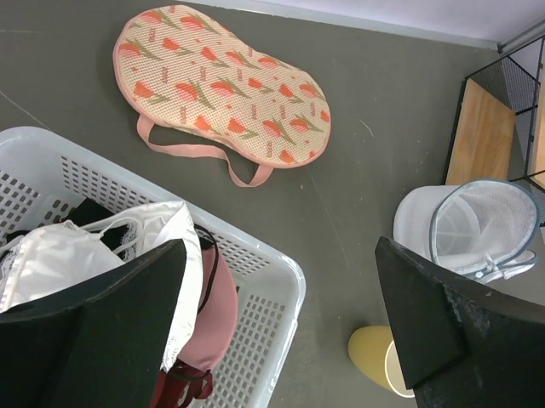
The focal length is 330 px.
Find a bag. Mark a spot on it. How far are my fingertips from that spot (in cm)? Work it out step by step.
Where the fingertips would meet: pixel (278, 247), depth ~ 14.9 cm
Bag: pixel (188, 76), depth ~ 43.3 cm
Forward = object depth - fingertip depth = 43.3 - 14.9 = 28.4 cm
Right of the fingertips ~ -11.6 cm
Down from the fingertips ~ -18.7 cm
Distance = sqrt(forward**2 + right**2 + down**2) = sqrt(28.4**2 + (-11.6)**2 + (-18.7)**2) = 35.9 cm
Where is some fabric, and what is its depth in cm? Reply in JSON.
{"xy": [156, 223], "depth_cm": 33.5}
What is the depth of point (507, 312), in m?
0.068
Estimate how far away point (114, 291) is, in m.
0.089
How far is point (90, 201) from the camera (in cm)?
36.9
